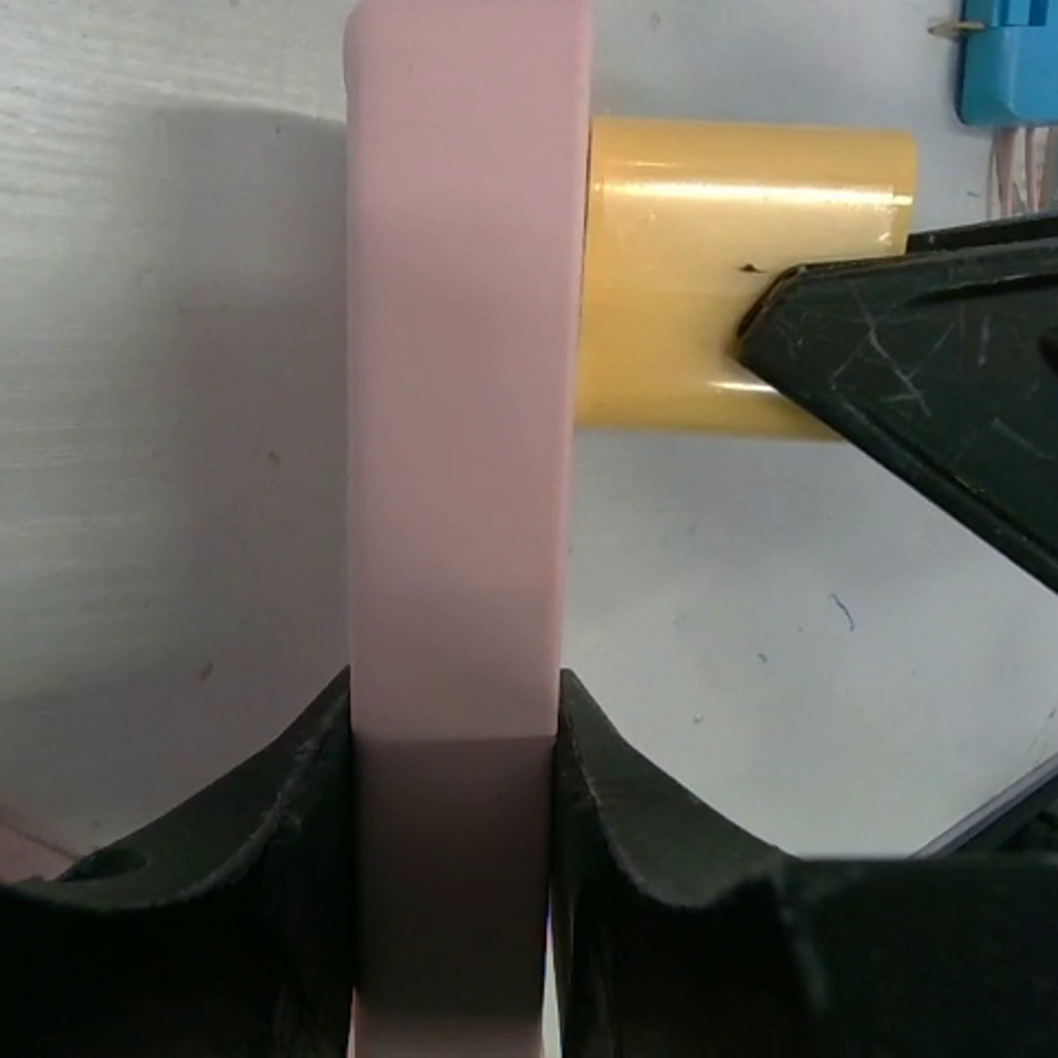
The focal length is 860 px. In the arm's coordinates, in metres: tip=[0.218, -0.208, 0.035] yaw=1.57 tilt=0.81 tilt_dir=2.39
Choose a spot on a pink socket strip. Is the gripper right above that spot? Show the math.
Pink socket strip: at (468, 89)
Where the gripper would land: (373, 619)
Offset right in the picture: about -0.017 m (measured parallel to the ground, though from here the point appears right of the landing spot)
Offset up in the picture: about 0.085 m
Picture right, in the arm's axes = (cos(yaw), sin(yaw)) = (cos(1.57), sin(1.57)) = (0.001, 1.000)
Picture up, in the arm's axes = (-sin(yaw), cos(yaw)) = (-1.000, 0.001)
Move = offset right * picture right + offset up * picture up = -0.017 * (0.001, 1.000) + 0.085 * (-1.000, 0.001) = (-0.085, -0.017) m
Target = tip + move = (0.218, -0.208) + (-0.085, -0.017) = (0.133, -0.225) m
Length of the move = sqrt((-0.085)^2 + (-0.017)^2) = 0.087 m
Lined up (within 0.02 m)? 0.087 >= 0.02, so no
